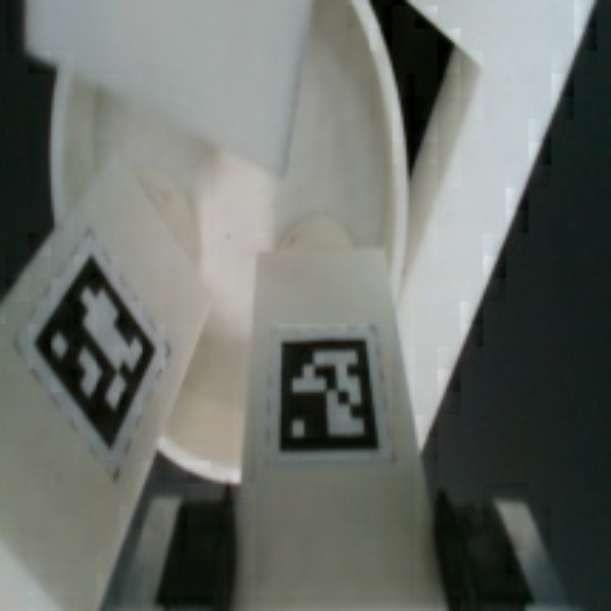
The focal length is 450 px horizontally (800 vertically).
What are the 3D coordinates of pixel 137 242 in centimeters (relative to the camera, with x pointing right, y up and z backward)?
(-4.6, 1.0, -12.4)

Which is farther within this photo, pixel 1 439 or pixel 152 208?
pixel 152 208

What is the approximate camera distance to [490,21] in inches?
4.46

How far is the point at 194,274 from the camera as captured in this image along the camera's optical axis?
0.136m

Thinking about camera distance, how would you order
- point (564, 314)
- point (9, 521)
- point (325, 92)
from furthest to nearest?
point (564, 314) > point (325, 92) > point (9, 521)

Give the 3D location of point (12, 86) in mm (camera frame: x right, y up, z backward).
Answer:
(-100, 42, -152)

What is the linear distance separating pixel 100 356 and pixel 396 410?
71mm

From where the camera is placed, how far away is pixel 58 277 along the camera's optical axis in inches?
4.09

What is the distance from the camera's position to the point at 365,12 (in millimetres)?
114

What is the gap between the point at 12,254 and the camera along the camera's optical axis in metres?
0.167

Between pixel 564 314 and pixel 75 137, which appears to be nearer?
pixel 75 137

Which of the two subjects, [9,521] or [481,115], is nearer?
[9,521]

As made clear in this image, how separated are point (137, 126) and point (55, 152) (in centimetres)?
2.6

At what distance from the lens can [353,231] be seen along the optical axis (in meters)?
0.148

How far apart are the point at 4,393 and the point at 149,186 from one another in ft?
0.211

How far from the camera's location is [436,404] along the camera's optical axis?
0.140 meters

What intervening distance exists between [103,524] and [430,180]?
9.9cm

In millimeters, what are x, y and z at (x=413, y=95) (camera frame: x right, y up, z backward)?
(35, 39, -146)

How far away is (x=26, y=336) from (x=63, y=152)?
43 mm

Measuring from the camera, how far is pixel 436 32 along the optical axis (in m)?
0.141

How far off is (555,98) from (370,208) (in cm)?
5.4

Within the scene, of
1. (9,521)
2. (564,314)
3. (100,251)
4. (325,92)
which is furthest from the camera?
(564,314)

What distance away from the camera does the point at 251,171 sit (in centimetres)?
14.6
